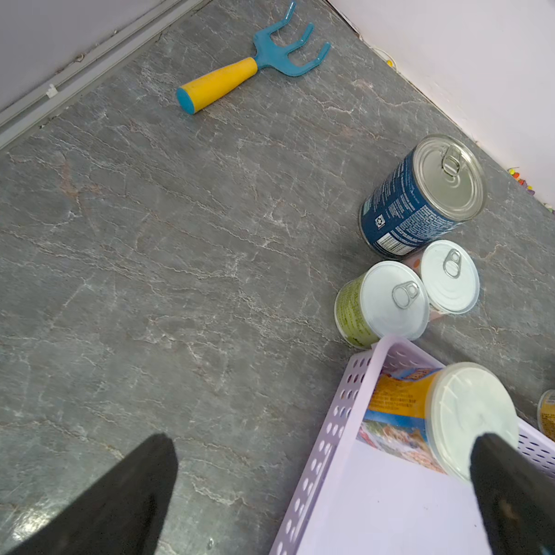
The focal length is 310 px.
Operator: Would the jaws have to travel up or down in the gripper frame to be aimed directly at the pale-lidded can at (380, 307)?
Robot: down
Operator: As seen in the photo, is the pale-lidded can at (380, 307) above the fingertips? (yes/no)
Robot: yes
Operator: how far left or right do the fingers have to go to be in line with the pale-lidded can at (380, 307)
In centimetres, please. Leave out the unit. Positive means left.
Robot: -5.8
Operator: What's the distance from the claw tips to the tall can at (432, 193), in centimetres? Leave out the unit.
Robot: 24.3
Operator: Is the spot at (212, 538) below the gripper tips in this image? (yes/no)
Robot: yes
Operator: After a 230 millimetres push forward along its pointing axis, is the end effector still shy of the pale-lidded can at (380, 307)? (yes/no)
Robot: no
